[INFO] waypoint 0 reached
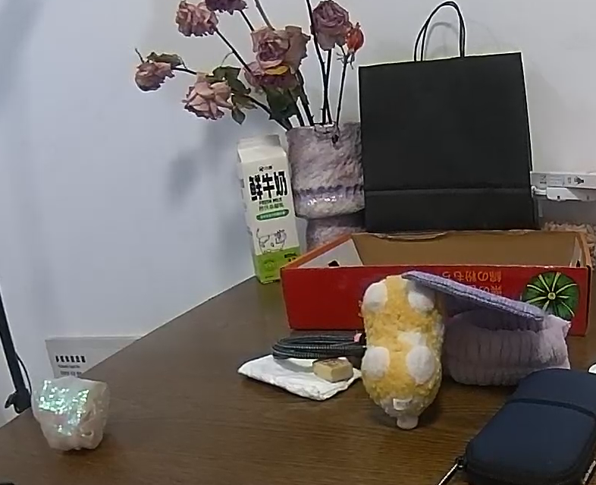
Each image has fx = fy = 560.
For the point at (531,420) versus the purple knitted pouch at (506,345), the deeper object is the purple knitted pouch at (506,345).
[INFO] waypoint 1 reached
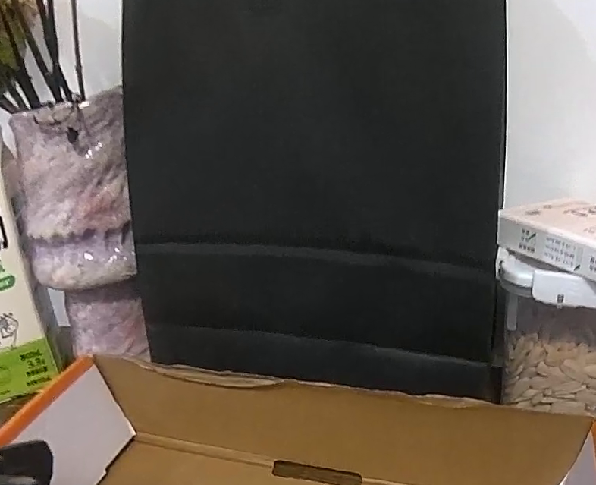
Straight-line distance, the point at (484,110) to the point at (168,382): 0.253 meters.
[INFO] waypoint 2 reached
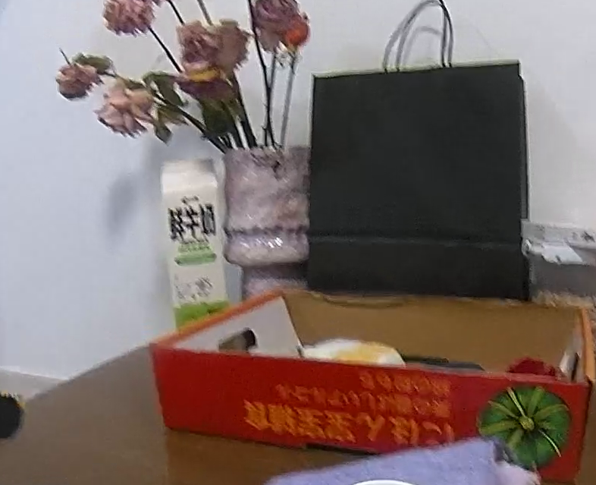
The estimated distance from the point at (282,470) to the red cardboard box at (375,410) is 0.077 meters.
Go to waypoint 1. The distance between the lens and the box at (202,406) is 0.353 meters.
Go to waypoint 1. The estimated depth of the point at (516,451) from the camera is 0.279 meters.
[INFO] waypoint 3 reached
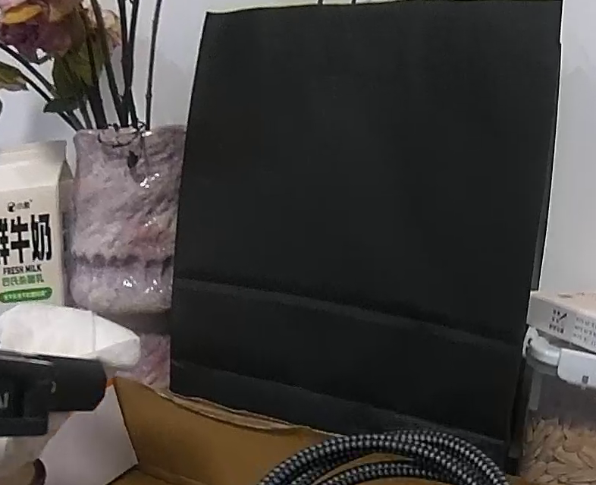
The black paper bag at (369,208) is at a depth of 0.346 meters.
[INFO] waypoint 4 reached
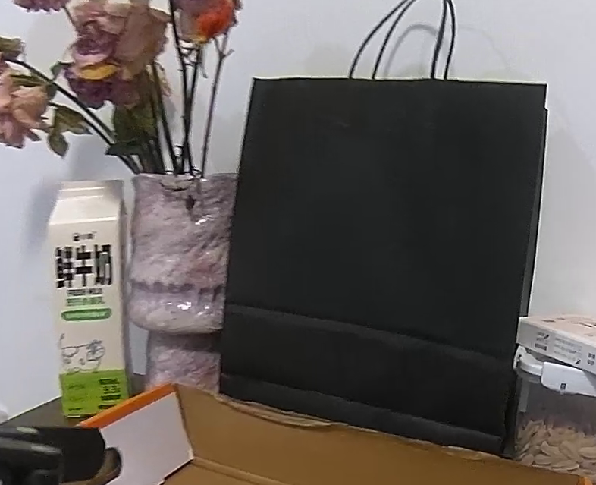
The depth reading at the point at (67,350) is 0.534 meters.
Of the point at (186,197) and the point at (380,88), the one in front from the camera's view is the point at (380,88).
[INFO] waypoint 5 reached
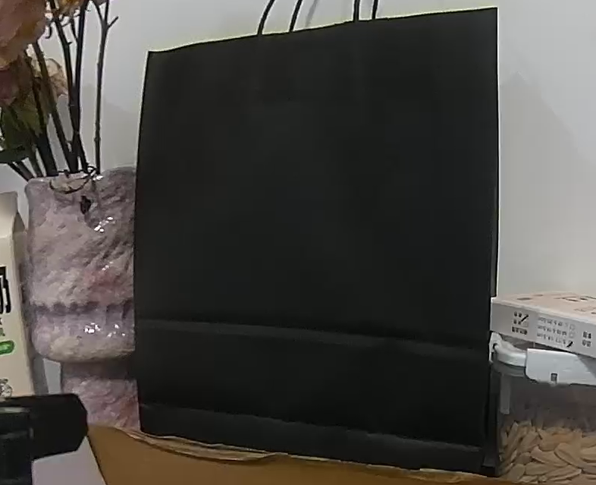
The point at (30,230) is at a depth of 0.437 meters.
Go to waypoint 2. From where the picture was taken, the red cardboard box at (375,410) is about 0.359 meters away.
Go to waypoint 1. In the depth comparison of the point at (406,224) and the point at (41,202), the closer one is the point at (406,224).
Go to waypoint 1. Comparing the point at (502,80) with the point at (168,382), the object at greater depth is the point at (168,382).
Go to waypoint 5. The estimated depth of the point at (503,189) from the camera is 0.417 meters.
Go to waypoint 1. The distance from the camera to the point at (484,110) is 0.285 meters.
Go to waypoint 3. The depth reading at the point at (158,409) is 0.359 meters.
